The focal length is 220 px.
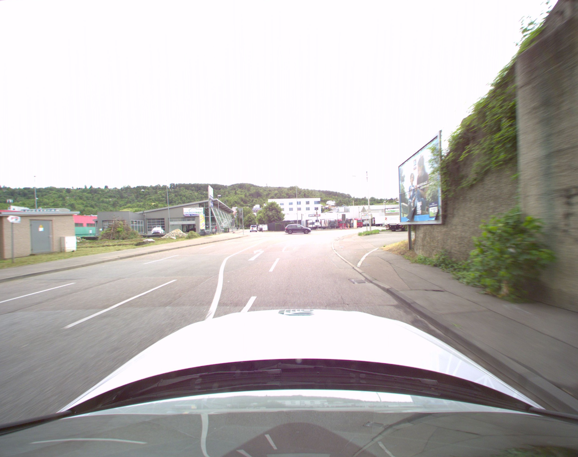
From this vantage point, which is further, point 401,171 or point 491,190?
point 401,171

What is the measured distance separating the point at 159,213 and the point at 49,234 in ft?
152

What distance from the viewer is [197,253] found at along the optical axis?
1340 centimetres

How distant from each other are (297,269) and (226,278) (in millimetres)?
2493

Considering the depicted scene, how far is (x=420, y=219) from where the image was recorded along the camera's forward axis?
26.5 feet

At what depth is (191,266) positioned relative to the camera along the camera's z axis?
8326 millimetres

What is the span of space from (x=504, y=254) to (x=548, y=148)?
1736mm

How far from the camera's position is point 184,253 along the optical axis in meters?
13.1

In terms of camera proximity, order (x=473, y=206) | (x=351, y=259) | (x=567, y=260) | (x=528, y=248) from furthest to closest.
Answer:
(x=351, y=259) → (x=473, y=206) → (x=528, y=248) → (x=567, y=260)

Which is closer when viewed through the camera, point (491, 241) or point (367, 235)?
point (491, 241)

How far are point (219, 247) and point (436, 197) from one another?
1427 centimetres

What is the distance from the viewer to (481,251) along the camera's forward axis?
4007mm

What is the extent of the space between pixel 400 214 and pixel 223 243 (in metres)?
15.8

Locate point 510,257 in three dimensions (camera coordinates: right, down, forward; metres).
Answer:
(3.67, 0.50, 3.65)

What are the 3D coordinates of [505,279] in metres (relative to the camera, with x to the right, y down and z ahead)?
(3.71, 0.89, 3.77)

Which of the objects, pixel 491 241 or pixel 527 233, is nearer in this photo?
pixel 527 233

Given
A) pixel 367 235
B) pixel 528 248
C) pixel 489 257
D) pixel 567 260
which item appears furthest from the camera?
pixel 367 235

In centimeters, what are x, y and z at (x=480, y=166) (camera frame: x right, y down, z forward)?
(469, -150, 540)

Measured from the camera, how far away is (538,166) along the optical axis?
3.48 m

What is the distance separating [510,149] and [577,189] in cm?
137

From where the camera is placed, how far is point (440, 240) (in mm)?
6745

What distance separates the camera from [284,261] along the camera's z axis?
9409 mm

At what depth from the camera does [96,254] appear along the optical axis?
12.8 meters
